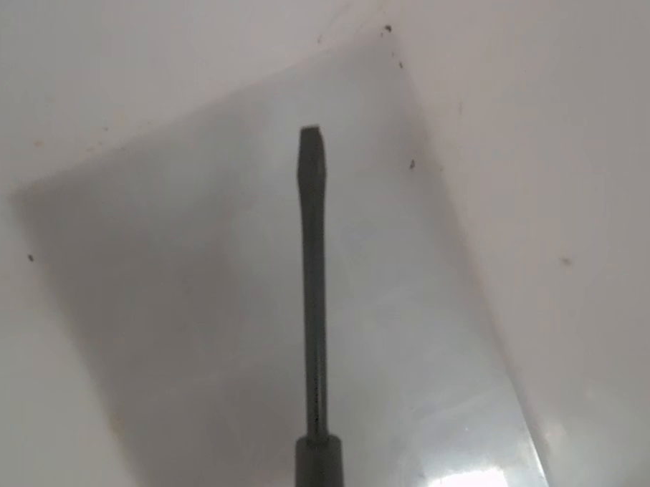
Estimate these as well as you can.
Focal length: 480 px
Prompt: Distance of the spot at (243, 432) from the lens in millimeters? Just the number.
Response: 115

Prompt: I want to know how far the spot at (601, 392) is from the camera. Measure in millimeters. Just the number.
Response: 116

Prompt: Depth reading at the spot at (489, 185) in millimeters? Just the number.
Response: 113

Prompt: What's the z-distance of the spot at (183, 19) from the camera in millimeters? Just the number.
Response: 112

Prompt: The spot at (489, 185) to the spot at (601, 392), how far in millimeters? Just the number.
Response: 56

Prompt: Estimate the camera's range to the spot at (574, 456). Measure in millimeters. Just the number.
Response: 117

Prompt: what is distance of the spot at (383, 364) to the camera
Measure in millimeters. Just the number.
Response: 115

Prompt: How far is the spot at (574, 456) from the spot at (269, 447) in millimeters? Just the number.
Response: 76

